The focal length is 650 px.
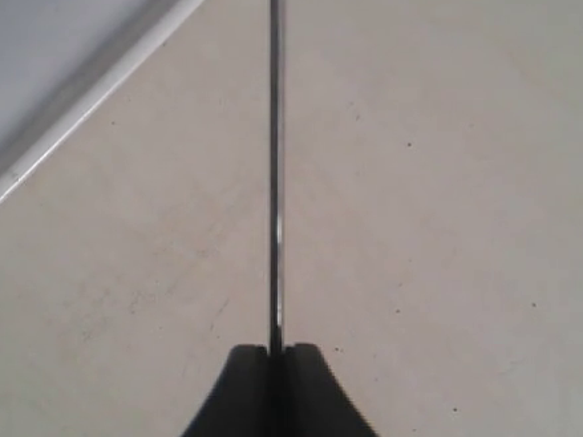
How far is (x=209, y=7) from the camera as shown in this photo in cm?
25.4

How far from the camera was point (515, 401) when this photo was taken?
25.0 centimetres

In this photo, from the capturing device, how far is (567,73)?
261mm

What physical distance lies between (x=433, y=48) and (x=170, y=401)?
168 millimetres

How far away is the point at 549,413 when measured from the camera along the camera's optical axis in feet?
0.821

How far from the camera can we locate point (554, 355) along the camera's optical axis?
25.2 centimetres

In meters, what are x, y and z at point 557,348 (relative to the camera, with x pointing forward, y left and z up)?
(0.252, -0.100, -0.049)

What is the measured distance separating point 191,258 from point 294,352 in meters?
0.139

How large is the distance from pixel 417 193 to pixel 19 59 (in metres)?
0.160

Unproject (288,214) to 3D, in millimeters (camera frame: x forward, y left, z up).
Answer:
(249, 1, 2)

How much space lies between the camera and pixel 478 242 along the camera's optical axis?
0.254 meters

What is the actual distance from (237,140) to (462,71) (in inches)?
3.63

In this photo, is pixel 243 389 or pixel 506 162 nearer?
pixel 243 389

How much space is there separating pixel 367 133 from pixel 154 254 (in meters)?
0.094

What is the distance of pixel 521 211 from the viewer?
0.839 feet

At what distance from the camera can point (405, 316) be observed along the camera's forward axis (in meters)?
0.249

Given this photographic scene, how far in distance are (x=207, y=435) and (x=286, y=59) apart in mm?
192

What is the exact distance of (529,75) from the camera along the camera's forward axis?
0.854 feet

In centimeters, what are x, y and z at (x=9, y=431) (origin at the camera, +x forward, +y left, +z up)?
(23.6, 10.2, -7.7)

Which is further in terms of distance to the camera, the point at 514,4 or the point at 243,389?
the point at 514,4
